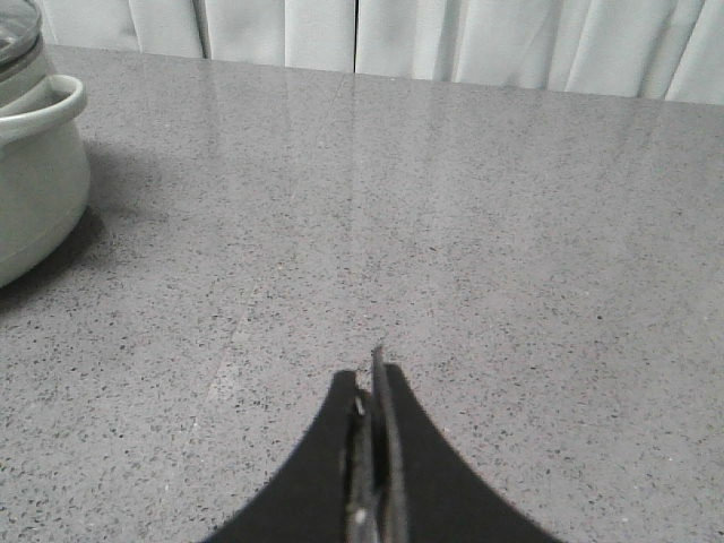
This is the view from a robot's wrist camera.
**Please report the distance between the lens and the spot at 123,266. (Unit: cm)**
39.7

**How far is the pot at 34,192 from where the picture was taken (cm)?**
34.1

**What distance is the spot at 272,247 from the camera at (cm)?**
42.2

**What's the depth of the spot at 373,105 in this frame (cm)?**
63.9

**Report the depth value at the spot at 441,517. (Unit: cm)**
6.5

**Looking at this photo, what's the depth of the spot at 507,354 (cm)?**
34.7

**Depth to the spot at 76,138, please. (Unit: cm)**
38.9

